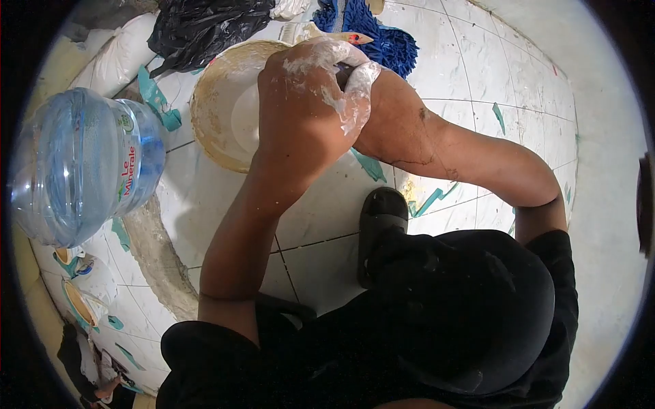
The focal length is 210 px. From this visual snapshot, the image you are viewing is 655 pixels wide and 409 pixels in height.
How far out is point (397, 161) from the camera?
16.7 cm

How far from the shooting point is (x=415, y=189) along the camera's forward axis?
1.605ft

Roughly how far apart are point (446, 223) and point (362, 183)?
0.289 meters

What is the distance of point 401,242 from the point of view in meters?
0.466

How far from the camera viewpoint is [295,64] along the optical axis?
9.8 cm

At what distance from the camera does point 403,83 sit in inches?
5.70

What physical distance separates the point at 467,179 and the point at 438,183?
373mm

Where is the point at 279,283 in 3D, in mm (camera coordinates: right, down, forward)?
(-132, 197, 493)

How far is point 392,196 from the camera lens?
45.1 centimetres

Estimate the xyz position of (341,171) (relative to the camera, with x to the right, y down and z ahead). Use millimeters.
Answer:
(21, -73, 445)

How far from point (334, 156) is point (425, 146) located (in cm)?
7.3

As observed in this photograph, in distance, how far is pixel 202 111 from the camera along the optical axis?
0.223m

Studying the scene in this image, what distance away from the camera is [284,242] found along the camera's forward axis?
1.539 ft

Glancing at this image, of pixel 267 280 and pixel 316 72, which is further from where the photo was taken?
pixel 267 280

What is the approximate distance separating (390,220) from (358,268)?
6.09 inches

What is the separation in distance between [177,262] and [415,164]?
1.859 ft

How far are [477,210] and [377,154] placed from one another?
22.60 inches

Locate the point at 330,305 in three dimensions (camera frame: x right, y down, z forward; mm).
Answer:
(-5, 273, 527)

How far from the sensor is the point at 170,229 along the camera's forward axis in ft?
1.318
